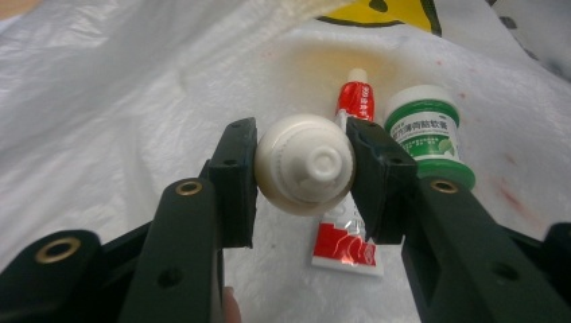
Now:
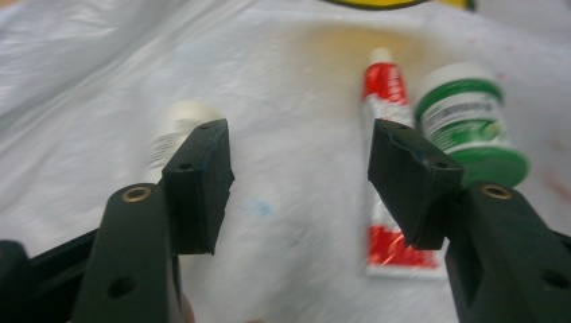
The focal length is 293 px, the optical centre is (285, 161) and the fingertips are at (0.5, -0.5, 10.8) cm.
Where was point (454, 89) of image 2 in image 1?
[416, 108]
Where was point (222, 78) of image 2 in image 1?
[212, 94]
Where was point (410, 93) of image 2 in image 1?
[378, 110]
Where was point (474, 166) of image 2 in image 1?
[430, 174]
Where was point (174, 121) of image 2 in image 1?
[166, 132]
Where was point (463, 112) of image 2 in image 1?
[423, 128]
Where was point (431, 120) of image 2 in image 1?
[396, 134]
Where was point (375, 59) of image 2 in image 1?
[351, 79]
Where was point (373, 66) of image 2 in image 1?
[348, 84]
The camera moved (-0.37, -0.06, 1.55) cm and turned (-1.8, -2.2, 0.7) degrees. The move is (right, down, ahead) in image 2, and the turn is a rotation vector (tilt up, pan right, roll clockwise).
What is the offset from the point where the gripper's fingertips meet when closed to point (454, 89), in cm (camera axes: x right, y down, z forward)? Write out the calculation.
In image 1: (416, 108)
Lens distortion: small
Corrected for the turn = (416, 108) rotated by (1.8, 2.2, -0.7) degrees = (430, 96)
Disparity in x = 430 − 454 = -24 px
Pixels from centre = 430 − 285 = 145 px
Depth = (focal length × move right − pixels from centre × move ahead) / disparity = (293 × (-0.37) − 145 × 1.55) / (-24) = (-108.41 − 224.75) / (-24) = -333.16 / (-24) = 13.9 cm
Right of the camera = (x − centre x) × depth / focal length = (454 − 285) × 13.9 / 293 = 8.0 cm
Down from the camera = (y − centre y) × depth / focal length = (89 − 161) × 13.9 / 293 = -3.4 cm
Offset = (right, down, depth) − fingertips = (8.0, -3.4, 13.9) − (0.5, -0.5, 10.8) = (7.5, -2.9, 3.1) cm
Would the fingertips close on that exact spot? no
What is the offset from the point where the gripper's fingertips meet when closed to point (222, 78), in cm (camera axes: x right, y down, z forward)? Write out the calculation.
In image 1: (212, 94)
Lens distortion: small
Corrected for the turn = (212, 94) rotated by (1.8, 2.2, -0.7) degrees = (222, 86)
Disparity in y = 86 − 78 = 8 px, too small to triangulate
Depth by eye ≈ 18.5 cm
Right of the camera = (x − centre x) × depth / focal length = (222 − 285) × 18.5 / 293 = -4.0 cm
Down from the camera = (y − centre y) × depth / focal length = (78 − 161) × 18.5 / 293 = -5.2 cm
Offset = (right, down, depth) − fingertips = (-4.0, -5.2, 18.5) − (0.5, -0.5, 10.8) = (-4.5, -4.7, 7.7) cm
Would the fingertips close on that exact spot? no
